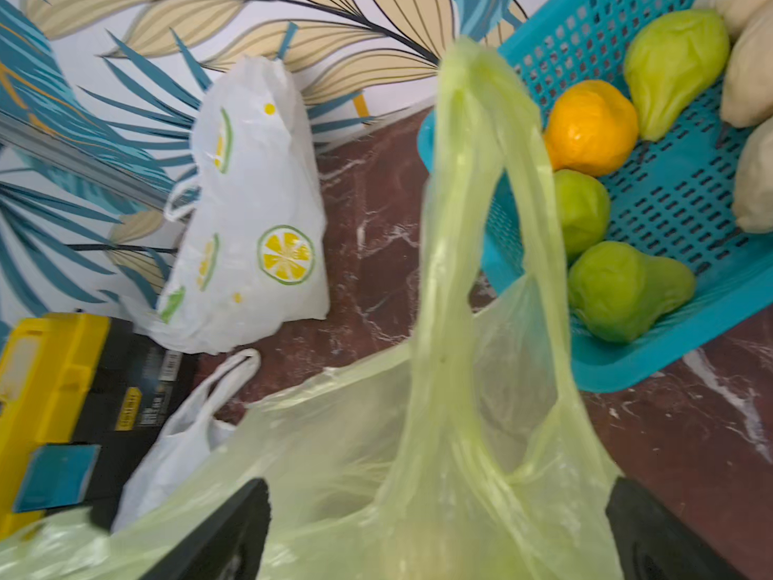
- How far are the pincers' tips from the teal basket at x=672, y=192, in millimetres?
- 320 mm
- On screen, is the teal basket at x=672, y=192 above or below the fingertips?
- above
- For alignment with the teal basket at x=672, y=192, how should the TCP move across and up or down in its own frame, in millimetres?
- right by 200 mm / up by 25 mm
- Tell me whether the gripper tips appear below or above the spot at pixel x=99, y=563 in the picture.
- above
